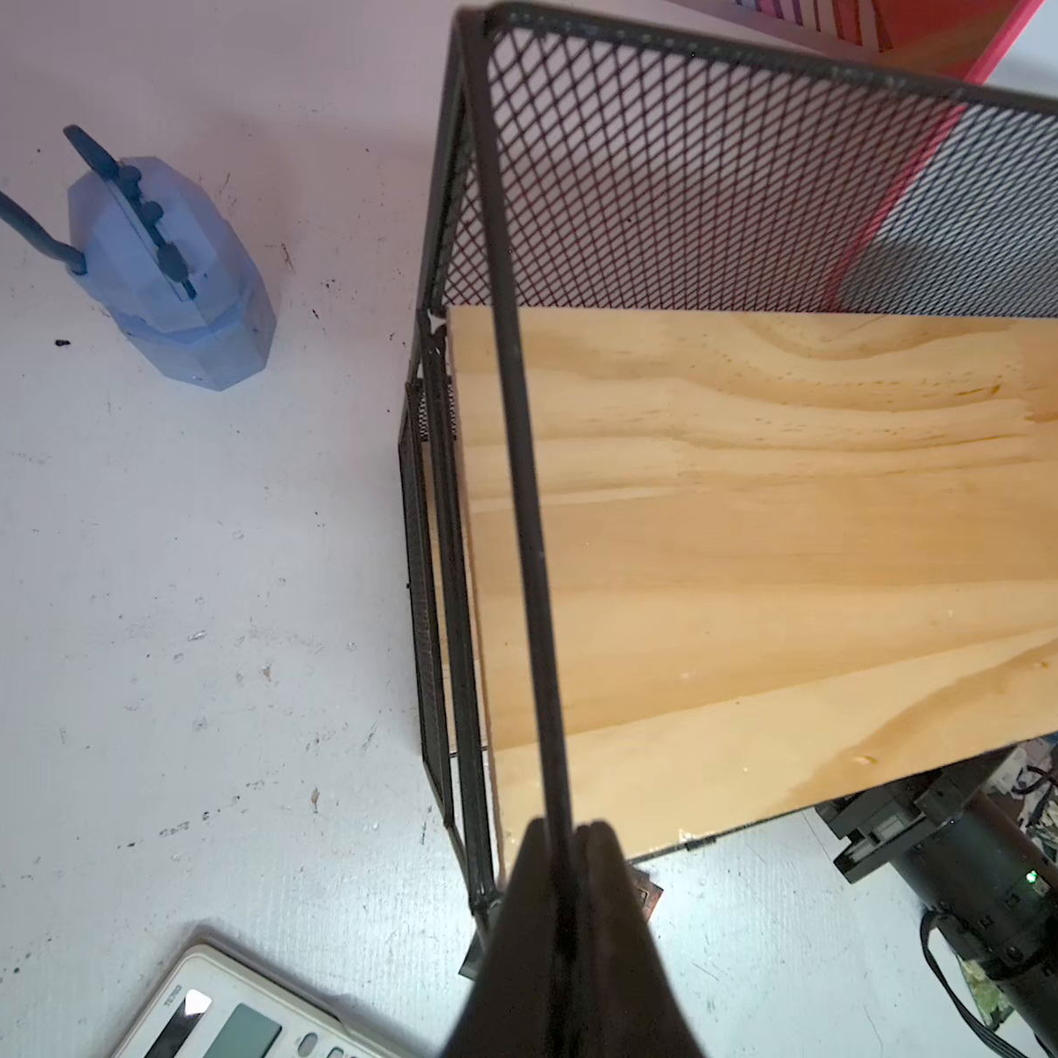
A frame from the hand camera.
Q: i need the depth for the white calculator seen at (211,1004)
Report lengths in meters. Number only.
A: 0.260
